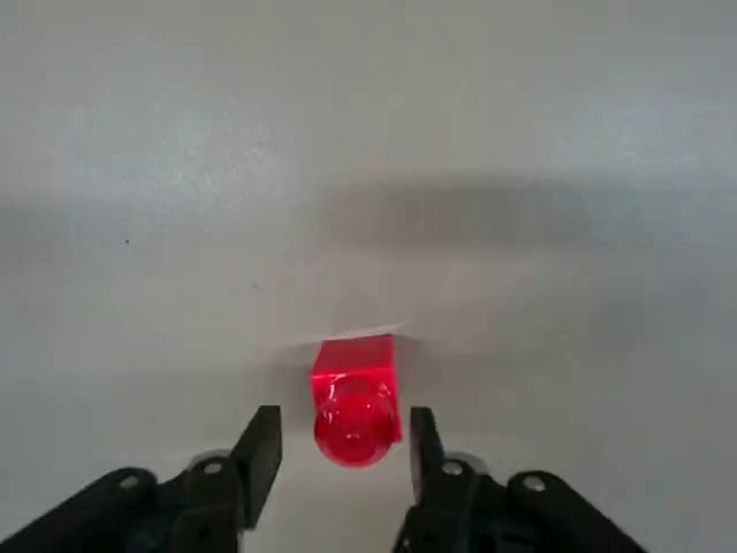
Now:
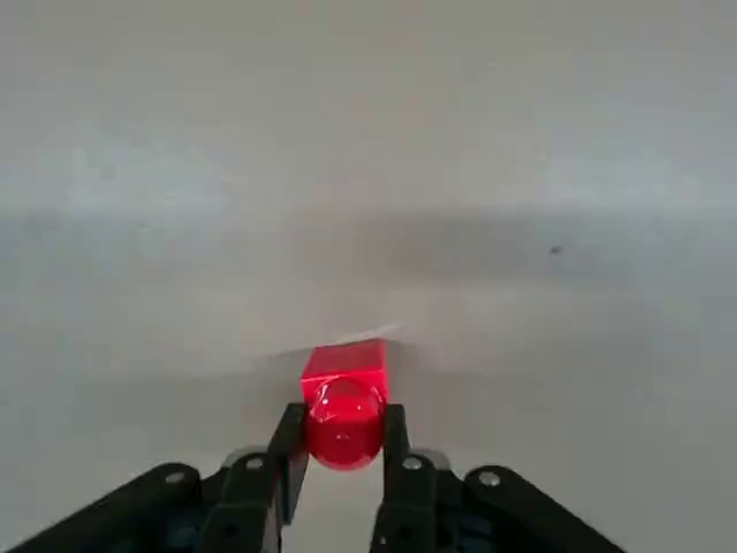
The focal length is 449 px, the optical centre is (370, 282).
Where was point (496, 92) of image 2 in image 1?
out of view
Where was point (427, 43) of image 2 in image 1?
out of view
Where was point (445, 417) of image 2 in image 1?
[707, 291]
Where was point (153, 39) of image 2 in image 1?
out of view
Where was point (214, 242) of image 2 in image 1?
[481, 106]
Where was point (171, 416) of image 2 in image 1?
[426, 297]
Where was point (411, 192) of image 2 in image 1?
[696, 43]
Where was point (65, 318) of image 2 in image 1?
[321, 195]
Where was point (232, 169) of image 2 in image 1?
[503, 24]
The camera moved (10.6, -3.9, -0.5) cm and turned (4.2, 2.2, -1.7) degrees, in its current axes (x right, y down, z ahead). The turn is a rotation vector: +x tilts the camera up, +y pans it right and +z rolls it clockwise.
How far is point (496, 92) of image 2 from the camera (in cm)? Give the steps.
Same point in image 1: out of view, so can't triangulate
Estimated depth ≈ 18.7 cm
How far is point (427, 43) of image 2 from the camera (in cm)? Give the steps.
Same point in image 1: out of view, so can't triangulate
Estimated depth ≈ 18.4 cm
